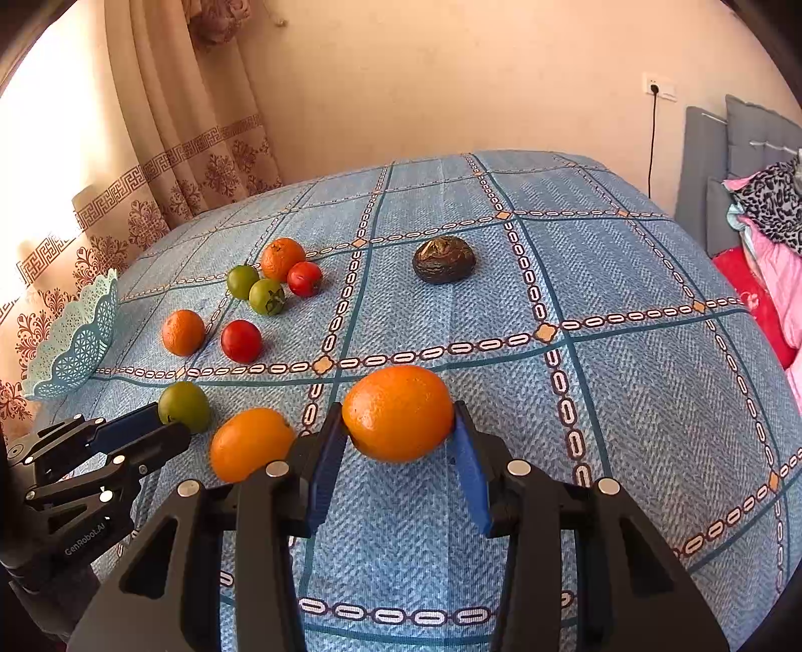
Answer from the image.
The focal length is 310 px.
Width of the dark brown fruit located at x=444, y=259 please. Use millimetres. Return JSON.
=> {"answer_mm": 41}
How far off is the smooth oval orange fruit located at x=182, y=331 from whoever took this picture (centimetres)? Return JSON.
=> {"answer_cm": 19.4}
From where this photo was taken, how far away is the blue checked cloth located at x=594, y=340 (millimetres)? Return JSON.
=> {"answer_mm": 142}
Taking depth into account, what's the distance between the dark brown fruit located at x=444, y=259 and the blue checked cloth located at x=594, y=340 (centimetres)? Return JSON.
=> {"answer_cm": 10.4}
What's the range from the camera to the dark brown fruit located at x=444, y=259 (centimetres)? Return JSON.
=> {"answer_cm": 19.2}
